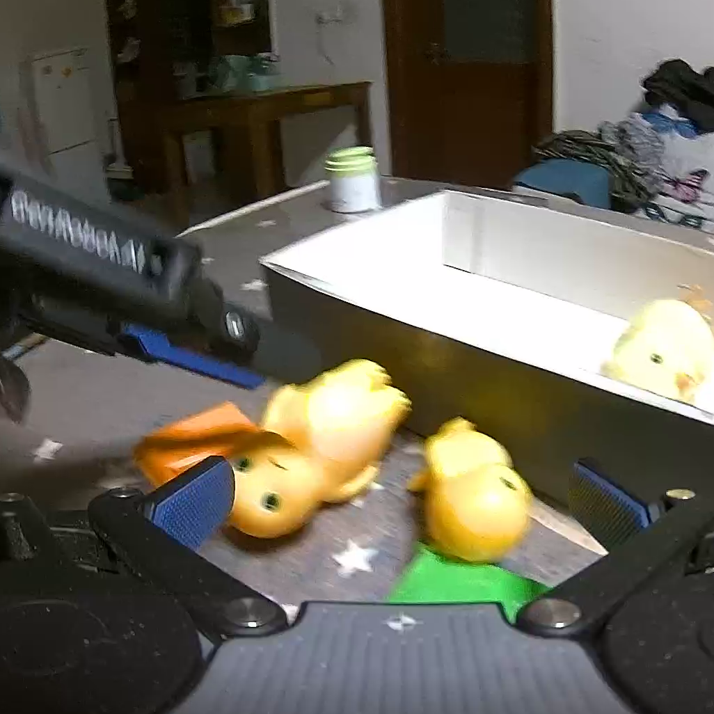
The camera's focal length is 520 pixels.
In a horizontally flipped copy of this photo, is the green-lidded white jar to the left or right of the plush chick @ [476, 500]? right
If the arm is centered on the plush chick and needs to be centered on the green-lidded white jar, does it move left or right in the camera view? left
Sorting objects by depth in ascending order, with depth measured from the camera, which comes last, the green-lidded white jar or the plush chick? the green-lidded white jar
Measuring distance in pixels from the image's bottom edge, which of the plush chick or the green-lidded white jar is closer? the plush chick
